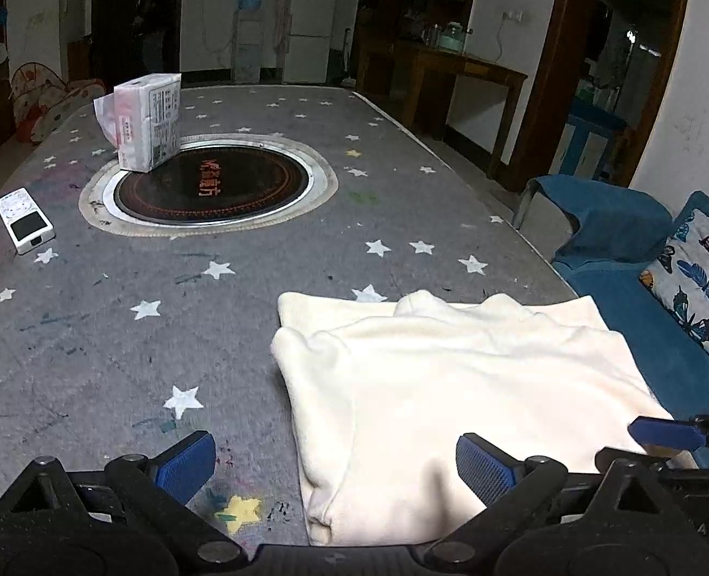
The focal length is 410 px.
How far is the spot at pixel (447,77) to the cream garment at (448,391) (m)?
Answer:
3.123
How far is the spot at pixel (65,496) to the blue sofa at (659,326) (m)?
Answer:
1.328
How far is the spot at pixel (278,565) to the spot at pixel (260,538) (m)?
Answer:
0.138
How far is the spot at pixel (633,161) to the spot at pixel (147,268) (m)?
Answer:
2.065
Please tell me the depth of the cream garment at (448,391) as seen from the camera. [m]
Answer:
0.218
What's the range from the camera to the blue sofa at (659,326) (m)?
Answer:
0.953
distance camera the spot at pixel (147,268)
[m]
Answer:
0.305
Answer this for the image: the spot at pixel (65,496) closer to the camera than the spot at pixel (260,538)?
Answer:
yes
